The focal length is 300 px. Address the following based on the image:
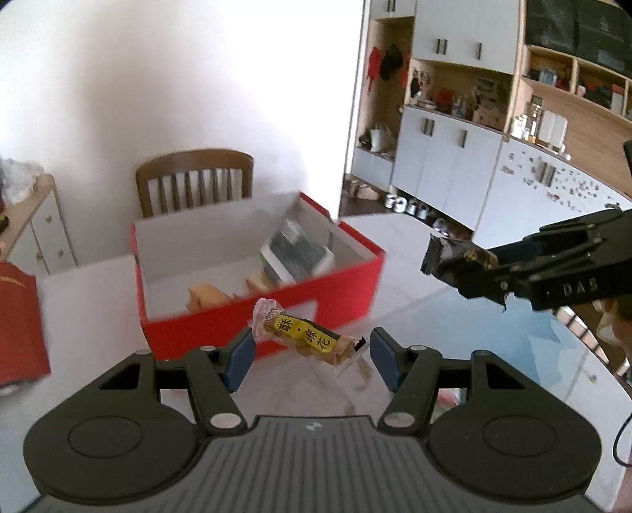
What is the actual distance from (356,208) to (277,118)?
5.321ft

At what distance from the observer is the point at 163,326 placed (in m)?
0.224

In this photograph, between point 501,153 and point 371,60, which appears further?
point 371,60

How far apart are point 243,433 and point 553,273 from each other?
0.154 meters

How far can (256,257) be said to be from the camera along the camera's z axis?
49.5cm

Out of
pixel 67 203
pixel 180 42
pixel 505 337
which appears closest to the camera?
pixel 505 337

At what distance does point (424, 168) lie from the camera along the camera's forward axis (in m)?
2.308

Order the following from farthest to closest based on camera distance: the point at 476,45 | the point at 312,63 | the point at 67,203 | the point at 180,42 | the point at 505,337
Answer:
the point at 476,45, the point at 312,63, the point at 67,203, the point at 180,42, the point at 505,337

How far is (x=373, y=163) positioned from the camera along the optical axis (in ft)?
9.276

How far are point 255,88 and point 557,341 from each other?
1196 millimetres

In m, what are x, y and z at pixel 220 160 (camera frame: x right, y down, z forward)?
(-0.343, -0.385, 1.017)

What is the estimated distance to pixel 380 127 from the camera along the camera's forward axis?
279.2 cm

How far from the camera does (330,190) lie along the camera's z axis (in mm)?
1435

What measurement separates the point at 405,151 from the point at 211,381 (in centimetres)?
270.4

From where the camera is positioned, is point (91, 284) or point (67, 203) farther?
point (67, 203)

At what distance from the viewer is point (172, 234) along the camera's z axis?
0.394 m

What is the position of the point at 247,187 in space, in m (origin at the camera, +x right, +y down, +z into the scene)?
(-0.248, -0.290, 1.084)

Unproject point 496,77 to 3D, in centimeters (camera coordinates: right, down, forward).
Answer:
(142.9, -144.6, 162.5)

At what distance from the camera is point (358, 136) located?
296.1cm

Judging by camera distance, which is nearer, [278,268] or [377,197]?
[278,268]

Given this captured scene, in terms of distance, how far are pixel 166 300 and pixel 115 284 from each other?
0.361ft

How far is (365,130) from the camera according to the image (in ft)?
9.597

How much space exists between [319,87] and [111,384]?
129.0 centimetres
